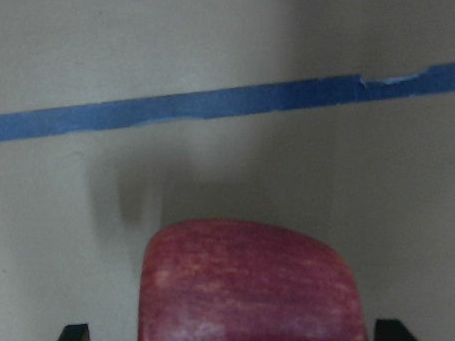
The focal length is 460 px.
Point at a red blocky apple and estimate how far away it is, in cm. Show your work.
Pixel: (252, 319)
Edge pixels: (139, 311), (361, 311)
Apparent size = 361 - 139 = 222 px
Actual size ≈ 6.2 cm
Distance = focal length × actual size / apparent size = 460 × 6.2 / 222 = 12.8 cm
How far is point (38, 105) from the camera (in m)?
0.173
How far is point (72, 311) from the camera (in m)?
0.195
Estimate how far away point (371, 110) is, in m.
0.167
